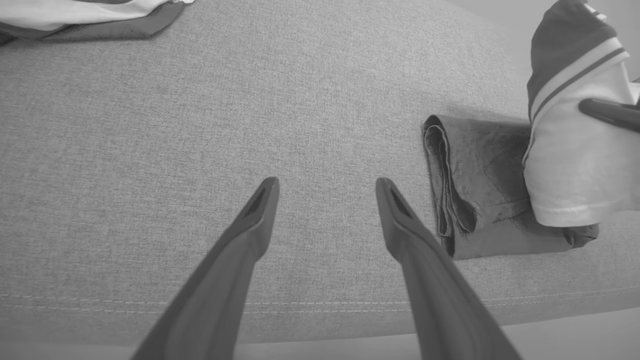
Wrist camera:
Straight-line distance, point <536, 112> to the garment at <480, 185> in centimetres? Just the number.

7.6

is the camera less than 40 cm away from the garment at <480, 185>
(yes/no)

yes

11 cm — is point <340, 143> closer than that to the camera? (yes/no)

no

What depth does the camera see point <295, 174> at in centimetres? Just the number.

19.6

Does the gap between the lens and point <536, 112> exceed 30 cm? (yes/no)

no

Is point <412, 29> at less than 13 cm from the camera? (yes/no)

no

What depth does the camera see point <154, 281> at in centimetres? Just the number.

15.4

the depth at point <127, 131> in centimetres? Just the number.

17.1

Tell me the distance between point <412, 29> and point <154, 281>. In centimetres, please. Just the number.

38.1

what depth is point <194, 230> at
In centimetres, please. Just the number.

16.7

